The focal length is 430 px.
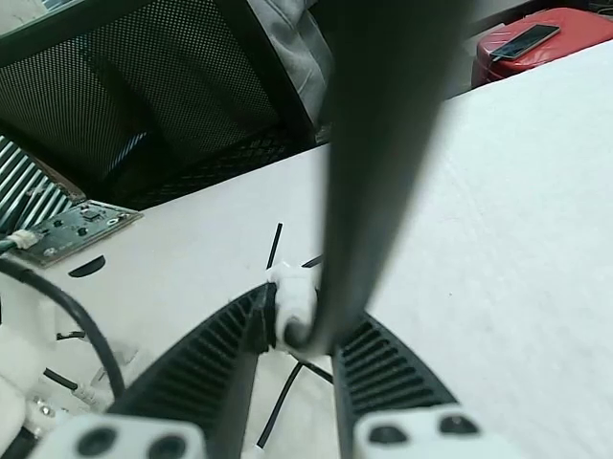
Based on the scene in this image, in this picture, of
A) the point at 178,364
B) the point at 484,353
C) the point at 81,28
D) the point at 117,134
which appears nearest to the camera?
the point at 178,364

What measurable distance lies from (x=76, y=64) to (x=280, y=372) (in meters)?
0.517

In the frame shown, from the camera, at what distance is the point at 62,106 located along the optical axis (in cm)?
61.7

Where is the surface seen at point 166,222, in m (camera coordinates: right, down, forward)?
(-0.147, -0.007, 0.429)

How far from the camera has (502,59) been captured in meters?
0.898

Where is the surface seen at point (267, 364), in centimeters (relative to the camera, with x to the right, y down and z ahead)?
(-3.0, 8.6, 27.5)

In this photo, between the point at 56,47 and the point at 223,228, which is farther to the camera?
the point at 56,47

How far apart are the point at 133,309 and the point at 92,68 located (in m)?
0.387

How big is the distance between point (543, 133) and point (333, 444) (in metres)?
0.279

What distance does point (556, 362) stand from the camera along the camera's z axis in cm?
22.1

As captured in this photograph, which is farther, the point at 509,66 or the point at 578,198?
the point at 509,66

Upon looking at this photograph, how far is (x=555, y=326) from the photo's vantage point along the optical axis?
0.234 m

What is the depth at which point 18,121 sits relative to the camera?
2.082 feet

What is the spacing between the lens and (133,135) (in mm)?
660

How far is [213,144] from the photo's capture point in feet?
2.243

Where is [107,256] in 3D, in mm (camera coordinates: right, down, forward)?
(-200, 26, 420)

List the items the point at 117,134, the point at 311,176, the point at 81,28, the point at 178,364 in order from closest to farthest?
the point at 178,364 → the point at 311,176 → the point at 81,28 → the point at 117,134

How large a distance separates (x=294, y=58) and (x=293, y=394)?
1.659 ft

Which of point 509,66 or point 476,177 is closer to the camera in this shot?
point 476,177

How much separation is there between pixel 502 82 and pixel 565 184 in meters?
0.153

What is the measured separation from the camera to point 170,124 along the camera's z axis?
2.139 ft

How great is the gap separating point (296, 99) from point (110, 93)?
0.259 m

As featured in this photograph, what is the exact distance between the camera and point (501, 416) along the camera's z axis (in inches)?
8.37
